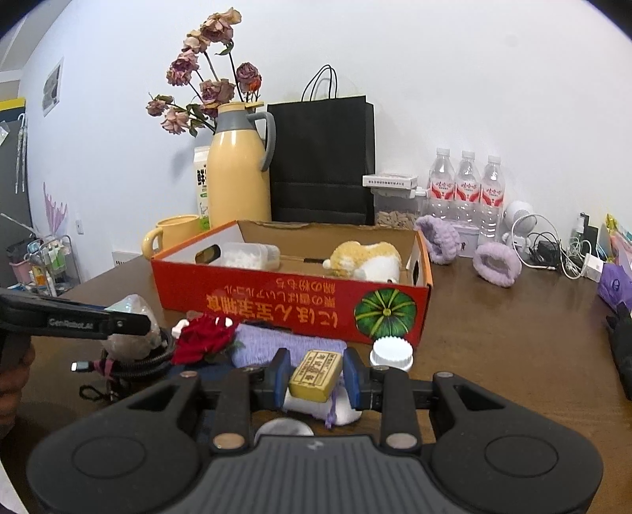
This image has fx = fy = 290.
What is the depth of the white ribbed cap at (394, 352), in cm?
25.6
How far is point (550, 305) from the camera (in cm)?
35.1
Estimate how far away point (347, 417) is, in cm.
19.1
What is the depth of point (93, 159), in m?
1.03
